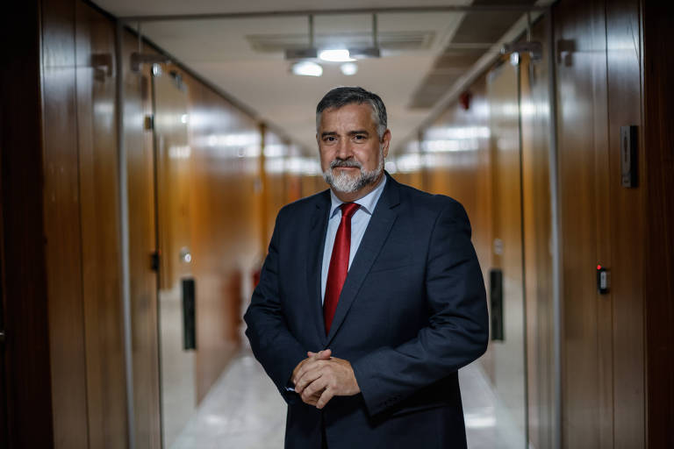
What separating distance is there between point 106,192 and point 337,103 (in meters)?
1.67

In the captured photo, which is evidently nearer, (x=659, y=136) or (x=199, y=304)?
(x=659, y=136)

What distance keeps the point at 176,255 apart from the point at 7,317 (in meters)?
1.69

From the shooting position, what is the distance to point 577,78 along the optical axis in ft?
8.59

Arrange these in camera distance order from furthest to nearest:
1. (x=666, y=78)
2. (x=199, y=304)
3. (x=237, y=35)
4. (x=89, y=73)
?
(x=199, y=304)
(x=237, y=35)
(x=89, y=73)
(x=666, y=78)

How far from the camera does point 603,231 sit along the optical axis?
7.88 feet

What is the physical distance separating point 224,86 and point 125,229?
2192mm

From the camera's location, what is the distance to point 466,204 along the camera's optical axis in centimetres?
475

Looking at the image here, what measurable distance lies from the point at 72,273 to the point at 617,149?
230 cm

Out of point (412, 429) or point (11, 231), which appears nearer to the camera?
point (412, 429)

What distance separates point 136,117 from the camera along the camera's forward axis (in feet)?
10.5

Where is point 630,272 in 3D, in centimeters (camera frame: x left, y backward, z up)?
(-109, -213, -18)

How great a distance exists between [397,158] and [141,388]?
1.97 metres

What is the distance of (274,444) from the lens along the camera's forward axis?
3.70 m

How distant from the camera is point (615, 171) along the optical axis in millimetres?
2236

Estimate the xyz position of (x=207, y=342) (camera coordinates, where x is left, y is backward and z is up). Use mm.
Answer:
(1097, -4852, -1000)

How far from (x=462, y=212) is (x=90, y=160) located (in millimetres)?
1856

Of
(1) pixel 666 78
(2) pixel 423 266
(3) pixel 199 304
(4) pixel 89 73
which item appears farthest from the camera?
(3) pixel 199 304

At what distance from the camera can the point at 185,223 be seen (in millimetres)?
4145

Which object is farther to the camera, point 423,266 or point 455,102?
point 455,102

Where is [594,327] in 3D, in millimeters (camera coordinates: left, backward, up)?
(-1137, -2527, -455)

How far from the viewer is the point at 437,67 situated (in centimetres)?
396

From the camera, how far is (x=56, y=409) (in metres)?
2.32
